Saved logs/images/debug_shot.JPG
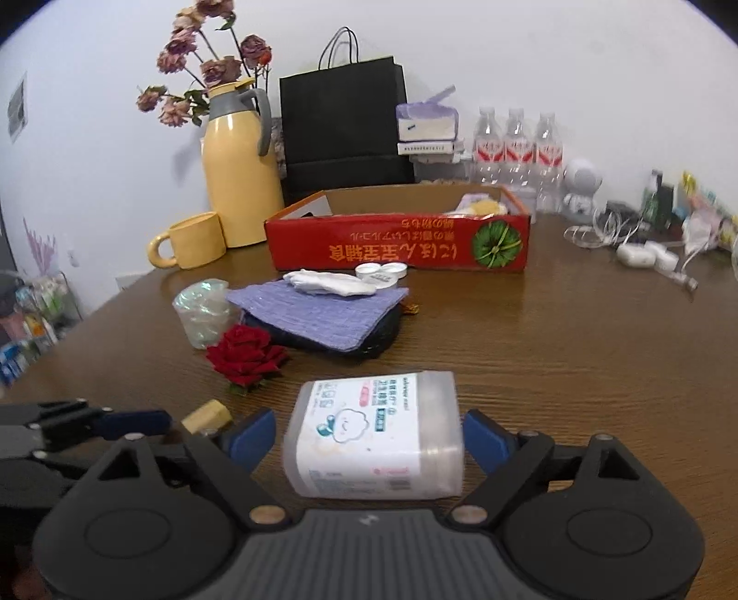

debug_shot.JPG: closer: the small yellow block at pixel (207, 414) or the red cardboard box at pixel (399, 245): the small yellow block
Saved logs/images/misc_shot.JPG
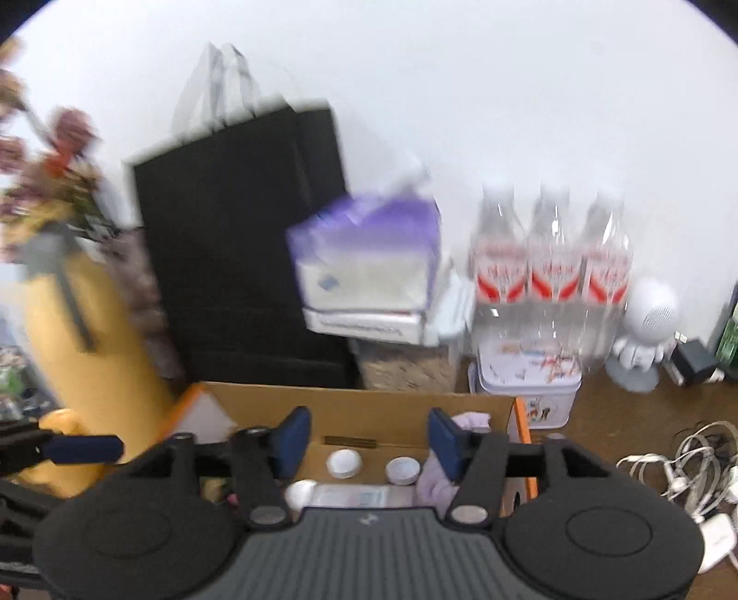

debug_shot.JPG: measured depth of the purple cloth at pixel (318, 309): 0.28 m
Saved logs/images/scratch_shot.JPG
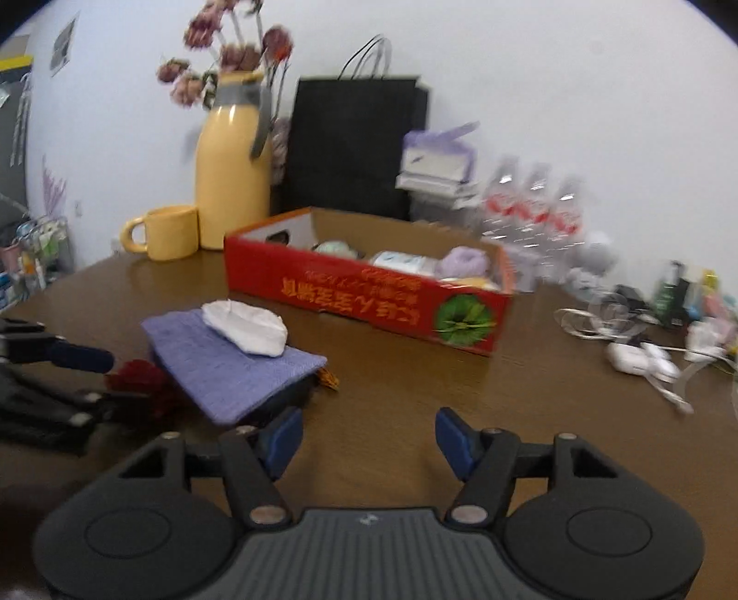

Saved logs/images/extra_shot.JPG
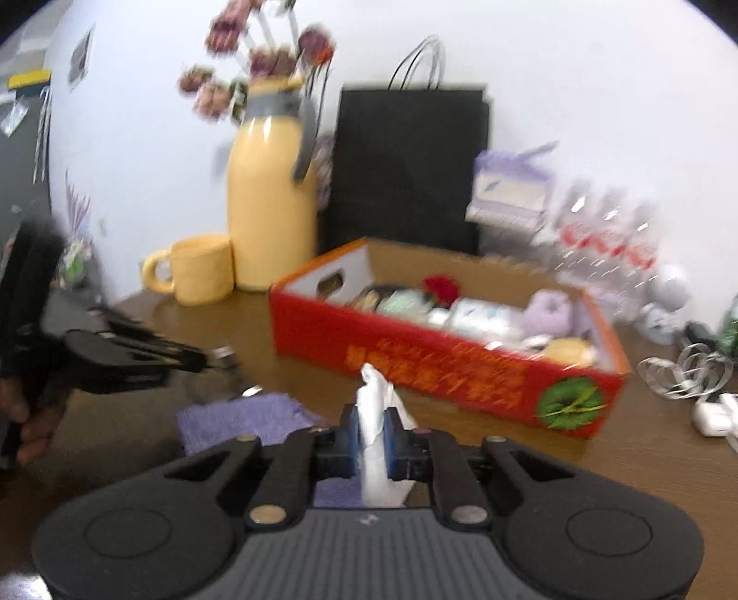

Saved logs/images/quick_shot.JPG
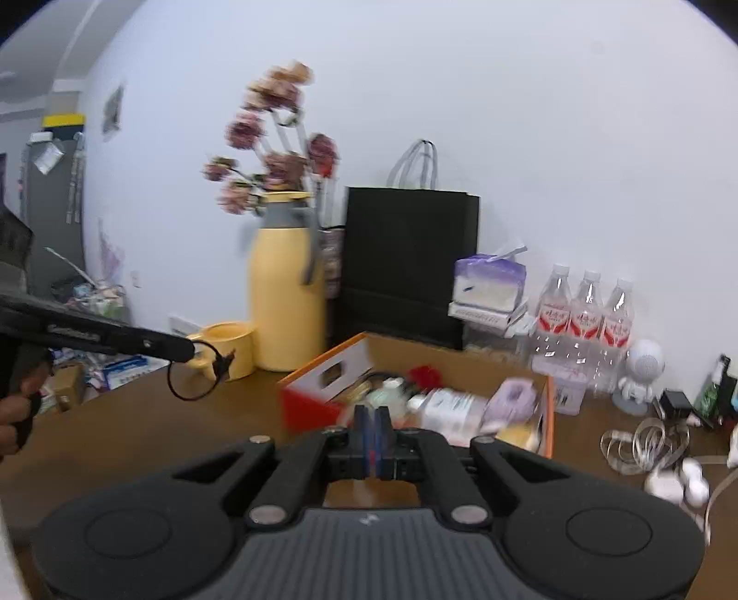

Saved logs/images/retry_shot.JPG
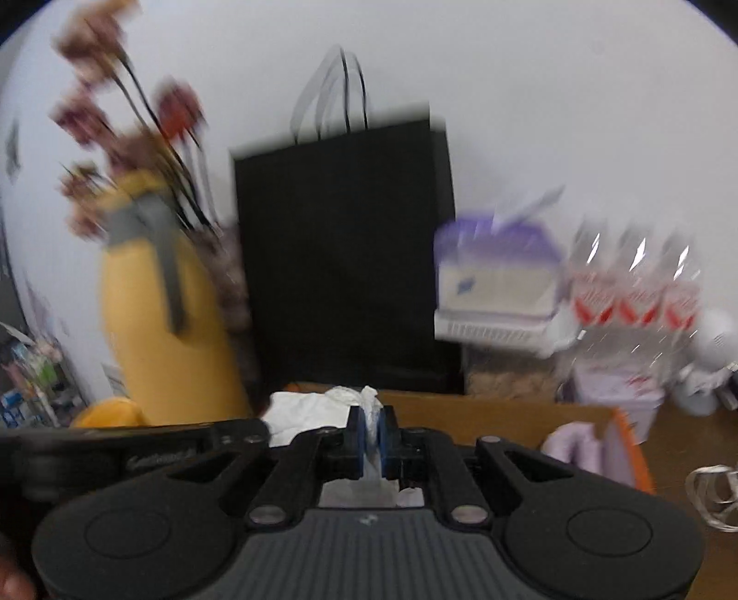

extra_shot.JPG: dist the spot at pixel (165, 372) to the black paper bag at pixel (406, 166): 0.44 m
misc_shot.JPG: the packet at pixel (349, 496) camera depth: 0.24 m
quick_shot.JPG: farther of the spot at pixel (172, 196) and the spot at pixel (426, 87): the spot at pixel (172, 196)
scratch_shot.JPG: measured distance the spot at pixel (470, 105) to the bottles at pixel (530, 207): 0.23 m
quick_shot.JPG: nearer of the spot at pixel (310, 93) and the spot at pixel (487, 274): the spot at pixel (487, 274)
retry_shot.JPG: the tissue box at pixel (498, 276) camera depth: 0.25 m
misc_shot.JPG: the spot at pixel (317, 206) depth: 0.29 m
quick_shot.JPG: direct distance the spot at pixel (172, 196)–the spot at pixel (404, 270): 1.05 m
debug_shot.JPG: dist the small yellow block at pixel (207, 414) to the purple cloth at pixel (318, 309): 0.12 m
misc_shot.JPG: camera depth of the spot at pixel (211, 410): 0.35 m
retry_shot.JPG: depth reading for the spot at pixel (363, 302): 0.35 m
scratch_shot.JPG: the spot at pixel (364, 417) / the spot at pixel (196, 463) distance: 0.17 m
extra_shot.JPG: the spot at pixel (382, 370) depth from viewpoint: 0.30 m
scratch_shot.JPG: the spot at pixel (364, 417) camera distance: 0.25 m
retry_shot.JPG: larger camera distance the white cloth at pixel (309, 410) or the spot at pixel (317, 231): the spot at pixel (317, 231)
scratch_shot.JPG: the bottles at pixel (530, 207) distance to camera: 0.54 m
